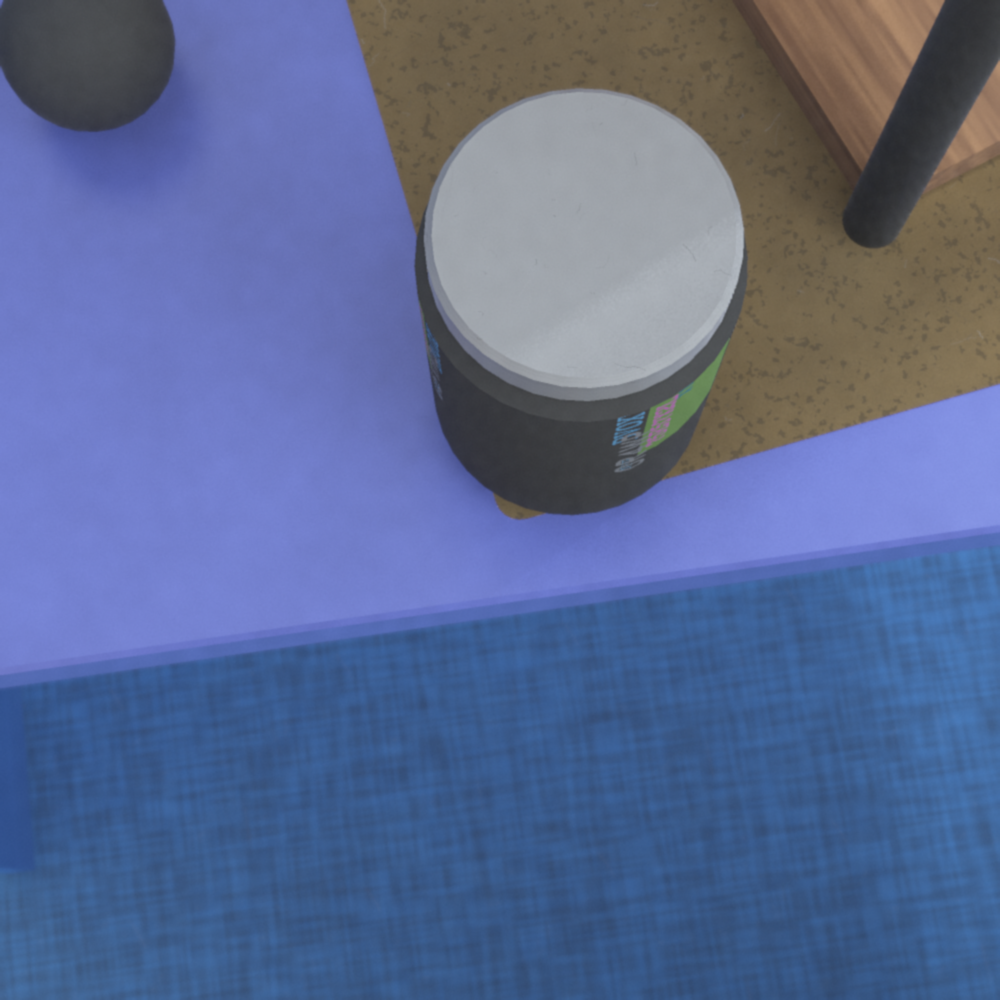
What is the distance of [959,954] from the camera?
138.6 cm

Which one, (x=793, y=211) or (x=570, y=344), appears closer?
(x=570, y=344)

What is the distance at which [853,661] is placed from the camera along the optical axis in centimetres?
144.3

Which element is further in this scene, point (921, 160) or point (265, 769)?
point (265, 769)

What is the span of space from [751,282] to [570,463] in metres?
0.123

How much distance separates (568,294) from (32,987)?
3.764ft

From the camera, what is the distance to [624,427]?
43.6cm

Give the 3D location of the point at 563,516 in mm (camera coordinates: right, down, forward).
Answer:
(20, 5, 535)

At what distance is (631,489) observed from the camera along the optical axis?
1.684 feet

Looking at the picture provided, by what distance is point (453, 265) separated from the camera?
1.358 feet

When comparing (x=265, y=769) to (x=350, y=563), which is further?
(x=265, y=769)

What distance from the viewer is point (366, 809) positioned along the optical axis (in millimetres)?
1417

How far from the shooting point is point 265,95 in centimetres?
57.0

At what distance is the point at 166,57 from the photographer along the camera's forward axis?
539mm

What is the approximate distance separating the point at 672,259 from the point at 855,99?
171 millimetres

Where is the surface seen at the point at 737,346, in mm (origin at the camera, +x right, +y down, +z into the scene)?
(78, -50, 547)

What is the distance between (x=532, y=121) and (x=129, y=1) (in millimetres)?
171
